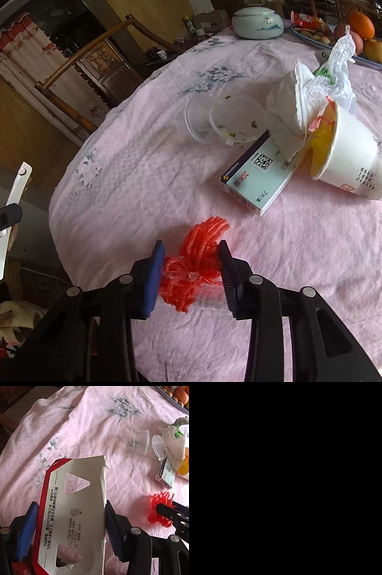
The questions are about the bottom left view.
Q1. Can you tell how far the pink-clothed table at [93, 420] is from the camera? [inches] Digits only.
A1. 11.9

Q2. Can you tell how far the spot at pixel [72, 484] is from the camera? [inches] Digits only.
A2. 9.1

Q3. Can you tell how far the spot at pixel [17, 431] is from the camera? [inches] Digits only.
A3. 9.2

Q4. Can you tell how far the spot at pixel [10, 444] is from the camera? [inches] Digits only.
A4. 8.6

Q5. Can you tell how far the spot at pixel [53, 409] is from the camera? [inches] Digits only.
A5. 10.4

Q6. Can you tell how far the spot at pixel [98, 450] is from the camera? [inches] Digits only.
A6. 10.7

